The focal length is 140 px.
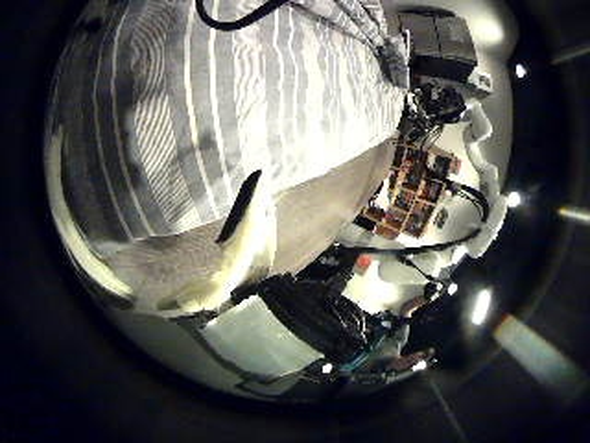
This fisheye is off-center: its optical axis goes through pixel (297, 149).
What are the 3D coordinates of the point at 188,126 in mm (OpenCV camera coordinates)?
(-58, -12, 62)

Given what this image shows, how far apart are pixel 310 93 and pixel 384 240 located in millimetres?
551

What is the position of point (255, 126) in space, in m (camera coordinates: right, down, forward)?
(-0.028, -0.016, 0.092)

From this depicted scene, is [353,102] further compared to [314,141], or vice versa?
[353,102]

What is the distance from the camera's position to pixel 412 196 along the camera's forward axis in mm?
1816

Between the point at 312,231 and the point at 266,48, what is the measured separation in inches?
10.17

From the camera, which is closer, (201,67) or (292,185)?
(201,67)

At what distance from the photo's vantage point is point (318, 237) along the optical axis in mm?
245

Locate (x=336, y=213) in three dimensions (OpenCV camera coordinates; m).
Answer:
(0.083, 0.136, 0.276)

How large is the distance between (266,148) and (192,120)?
5.3 cm

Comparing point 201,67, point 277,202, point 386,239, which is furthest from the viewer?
point 386,239

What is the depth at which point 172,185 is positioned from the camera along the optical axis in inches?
2.43

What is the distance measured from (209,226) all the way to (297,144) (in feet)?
0.34

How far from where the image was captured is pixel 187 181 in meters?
0.07

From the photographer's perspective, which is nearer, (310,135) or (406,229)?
(310,135)

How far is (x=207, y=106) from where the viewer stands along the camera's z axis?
0.217ft

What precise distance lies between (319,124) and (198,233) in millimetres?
148

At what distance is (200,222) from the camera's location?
3.09 inches

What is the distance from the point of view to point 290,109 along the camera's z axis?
4.29 inches

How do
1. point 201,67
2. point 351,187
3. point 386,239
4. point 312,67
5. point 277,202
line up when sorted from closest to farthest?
point 201,67 → point 312,67 → point 277,202 → point 351,187 → point 386,239

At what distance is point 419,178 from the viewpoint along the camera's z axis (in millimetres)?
1813

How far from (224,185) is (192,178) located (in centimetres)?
2.1

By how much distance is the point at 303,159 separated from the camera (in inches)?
5.24
